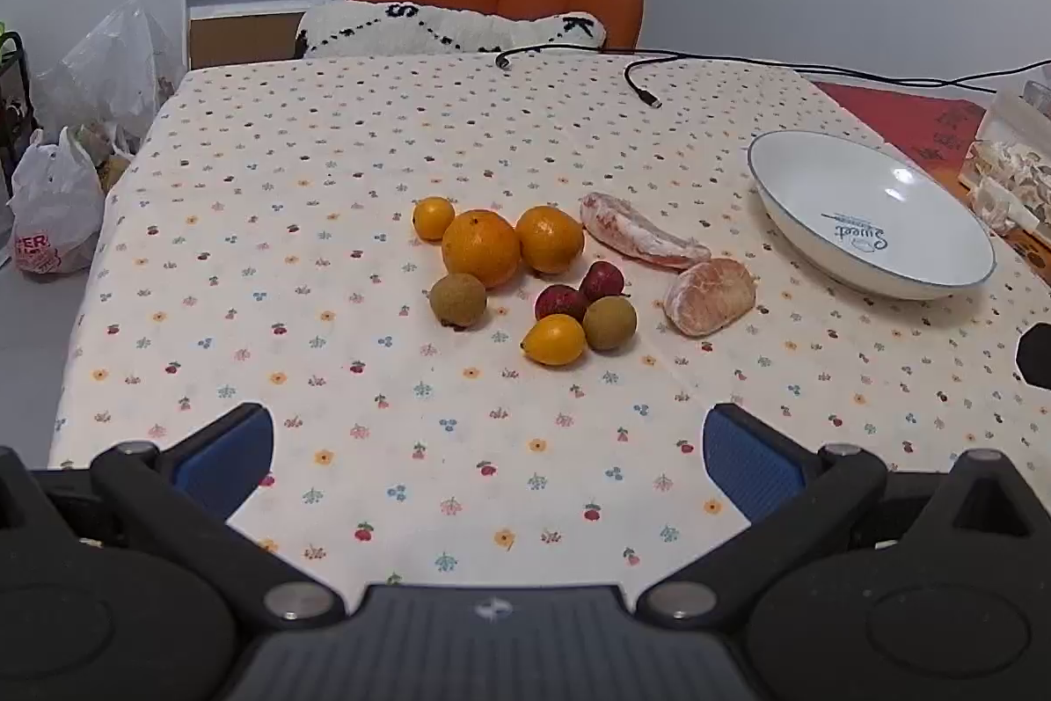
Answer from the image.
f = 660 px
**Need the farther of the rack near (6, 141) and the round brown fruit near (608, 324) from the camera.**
That would be the rack.

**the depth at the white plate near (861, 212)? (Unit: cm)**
It's 45.9 centimetres away.

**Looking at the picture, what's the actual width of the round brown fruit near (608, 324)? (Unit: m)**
Around 0.027 metres, I'd say.

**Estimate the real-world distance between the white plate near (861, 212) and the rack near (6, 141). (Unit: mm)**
About 1852 millimetres apart.

